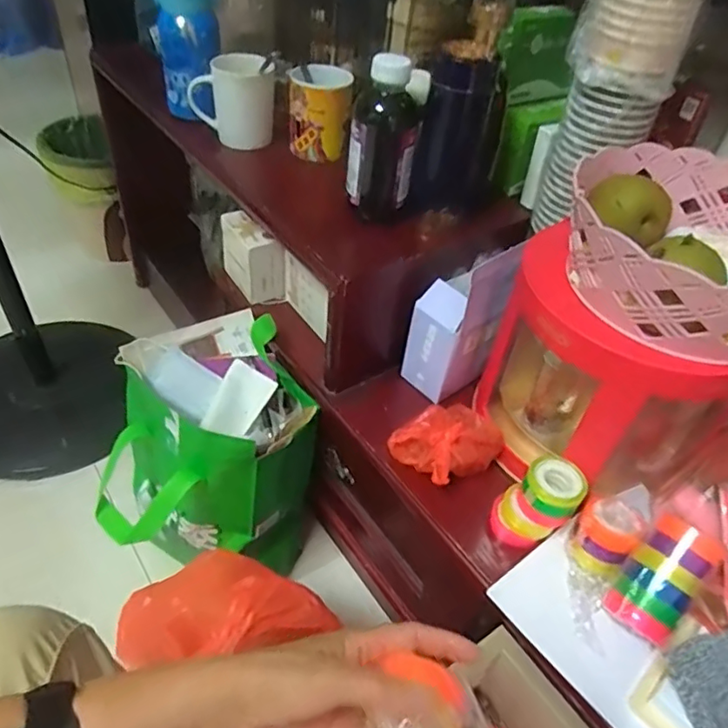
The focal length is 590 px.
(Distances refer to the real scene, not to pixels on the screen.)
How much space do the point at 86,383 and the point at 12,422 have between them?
142 mm

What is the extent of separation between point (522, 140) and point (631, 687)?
0.590 m

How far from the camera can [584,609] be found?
543mm

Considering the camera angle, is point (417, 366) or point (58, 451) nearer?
point (417, 366)

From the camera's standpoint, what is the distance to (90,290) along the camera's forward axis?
5.063ft

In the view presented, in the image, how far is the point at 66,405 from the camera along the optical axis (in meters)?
1.115

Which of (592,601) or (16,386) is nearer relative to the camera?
(592,601)

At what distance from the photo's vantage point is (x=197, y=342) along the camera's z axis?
0.784 meters

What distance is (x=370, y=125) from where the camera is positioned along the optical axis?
24.43 inches

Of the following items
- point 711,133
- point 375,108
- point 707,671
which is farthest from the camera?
point 711,133

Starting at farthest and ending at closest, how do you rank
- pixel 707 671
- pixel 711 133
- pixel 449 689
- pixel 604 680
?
pixel 711 133 > pixel 604 680 > pixel 707 671 > pixel 449 689

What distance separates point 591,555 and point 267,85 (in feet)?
2.219

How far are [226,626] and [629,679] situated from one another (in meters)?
0.342

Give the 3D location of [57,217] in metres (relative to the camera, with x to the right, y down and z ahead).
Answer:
(-0.684, -0.328, 1.315)

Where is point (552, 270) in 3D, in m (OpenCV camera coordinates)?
(0.181, -0.090, 0.568)

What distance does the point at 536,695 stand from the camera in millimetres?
582

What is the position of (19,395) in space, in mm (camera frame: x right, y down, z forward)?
(-652, 59, 1111)

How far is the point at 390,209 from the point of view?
683 millimetres

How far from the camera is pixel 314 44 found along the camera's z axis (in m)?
0.810

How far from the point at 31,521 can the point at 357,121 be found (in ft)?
2.834

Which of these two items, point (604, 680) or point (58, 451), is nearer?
point (604, 680)

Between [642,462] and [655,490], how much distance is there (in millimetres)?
31

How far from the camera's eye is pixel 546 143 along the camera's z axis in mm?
711
